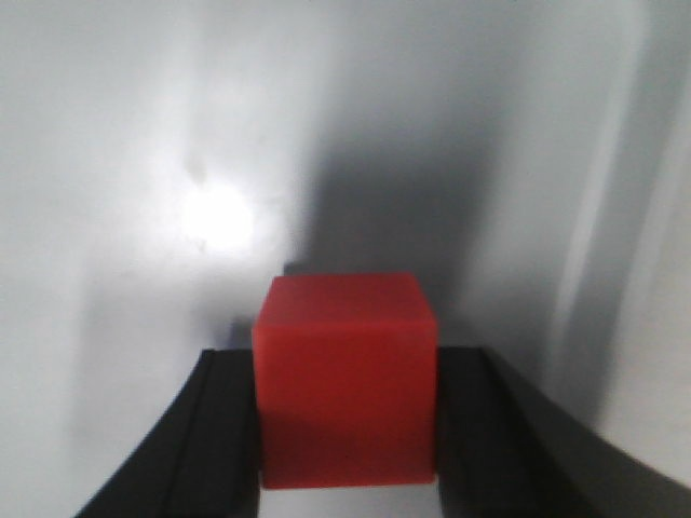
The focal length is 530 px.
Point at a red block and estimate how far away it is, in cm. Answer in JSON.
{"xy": [347, 342], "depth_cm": 9.5}
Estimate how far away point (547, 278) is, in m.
0.147
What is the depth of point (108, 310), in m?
0.145
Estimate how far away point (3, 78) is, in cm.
13.3
